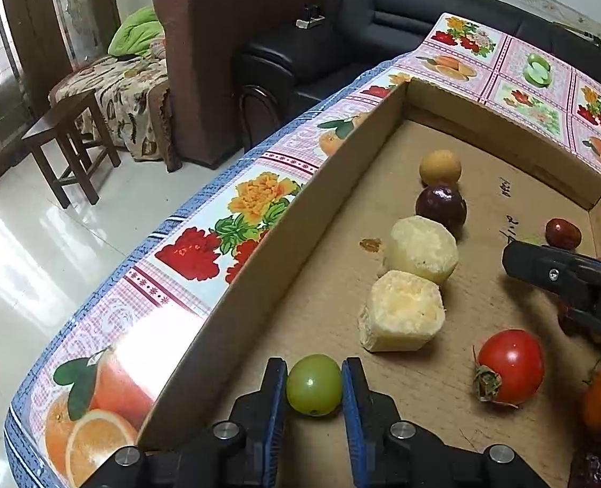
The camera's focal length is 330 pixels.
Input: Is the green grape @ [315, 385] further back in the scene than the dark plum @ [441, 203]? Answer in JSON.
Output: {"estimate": false}
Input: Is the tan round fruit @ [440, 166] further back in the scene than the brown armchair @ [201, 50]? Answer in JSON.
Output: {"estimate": false}
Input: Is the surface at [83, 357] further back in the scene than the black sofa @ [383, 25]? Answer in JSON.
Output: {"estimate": false}
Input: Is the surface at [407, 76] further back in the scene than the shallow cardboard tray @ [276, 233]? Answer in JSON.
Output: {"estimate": true}
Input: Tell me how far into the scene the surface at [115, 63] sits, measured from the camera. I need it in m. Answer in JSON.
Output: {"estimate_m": 1.69}
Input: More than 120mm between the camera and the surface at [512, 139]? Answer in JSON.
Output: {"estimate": true}
